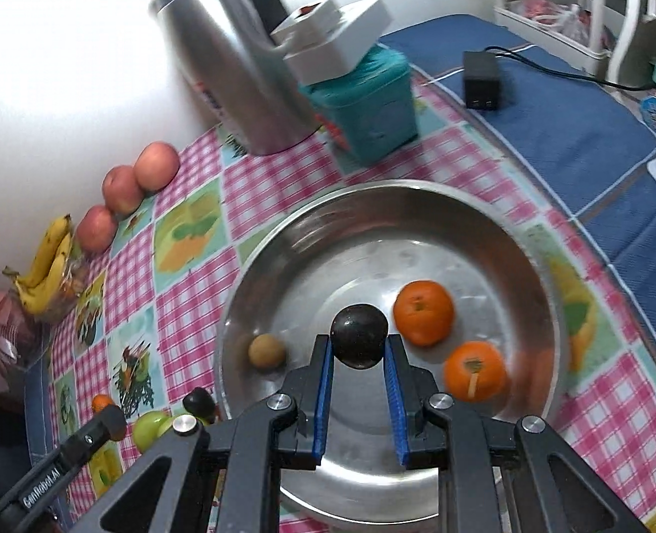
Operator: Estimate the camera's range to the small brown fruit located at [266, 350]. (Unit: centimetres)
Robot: 20.8 centimetres.
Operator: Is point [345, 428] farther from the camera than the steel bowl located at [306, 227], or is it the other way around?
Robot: The steel bowl located at [306, 227].
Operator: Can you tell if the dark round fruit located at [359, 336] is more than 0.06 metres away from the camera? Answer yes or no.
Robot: Yes.
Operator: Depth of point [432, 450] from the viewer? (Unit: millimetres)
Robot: 63 millimetres.
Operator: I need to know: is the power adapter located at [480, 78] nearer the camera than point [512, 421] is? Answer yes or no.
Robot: No.
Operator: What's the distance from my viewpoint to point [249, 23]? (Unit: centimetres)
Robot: 20.3 centimetres.
